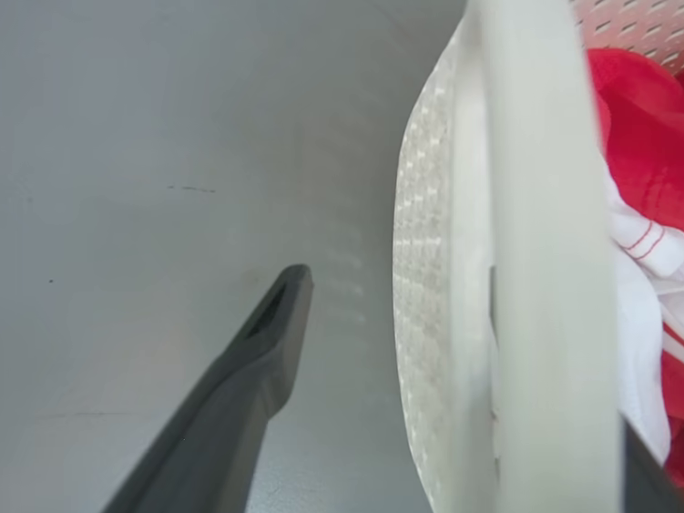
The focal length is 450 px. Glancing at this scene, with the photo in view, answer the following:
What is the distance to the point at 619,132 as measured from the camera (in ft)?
0.508

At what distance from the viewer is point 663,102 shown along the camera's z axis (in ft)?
0.509

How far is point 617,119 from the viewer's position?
0.155 m

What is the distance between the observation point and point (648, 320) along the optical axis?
12.5 centimetres

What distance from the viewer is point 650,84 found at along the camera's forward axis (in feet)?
0.508
